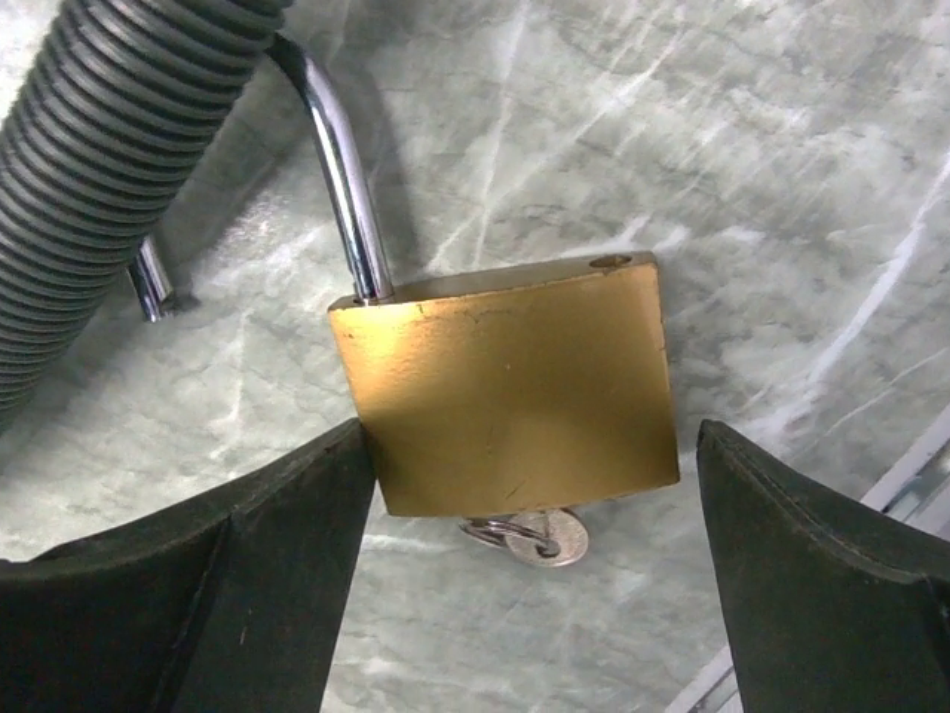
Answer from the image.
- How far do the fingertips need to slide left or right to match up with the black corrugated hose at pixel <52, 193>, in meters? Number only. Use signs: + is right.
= -0.075
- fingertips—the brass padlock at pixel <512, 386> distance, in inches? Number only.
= 1.0
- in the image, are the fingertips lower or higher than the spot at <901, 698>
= higher
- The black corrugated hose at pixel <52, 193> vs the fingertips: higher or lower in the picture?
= higher
